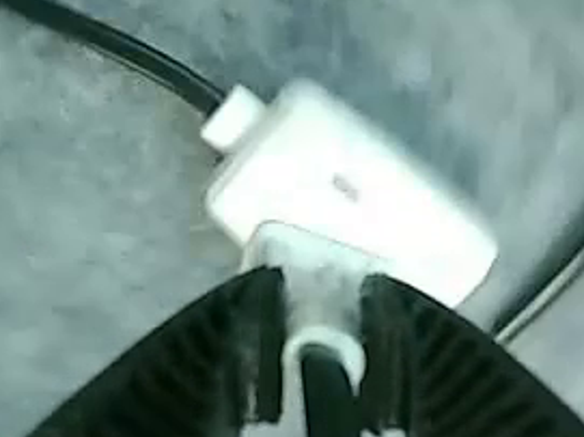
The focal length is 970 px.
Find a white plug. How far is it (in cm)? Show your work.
Location: (307, 164)
Edges: (211, 117), (464, 297)
Size in the image = √((464 - 211)² + (297 - 117)²) = 310 px
Real size ≈ 5.6 cm
Depth = focal length · real size / size in the image = 970 · 5.6 / 310 = 17.5 cm
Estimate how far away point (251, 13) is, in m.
0.181
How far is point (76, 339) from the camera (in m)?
0.193
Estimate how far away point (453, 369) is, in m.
0.110
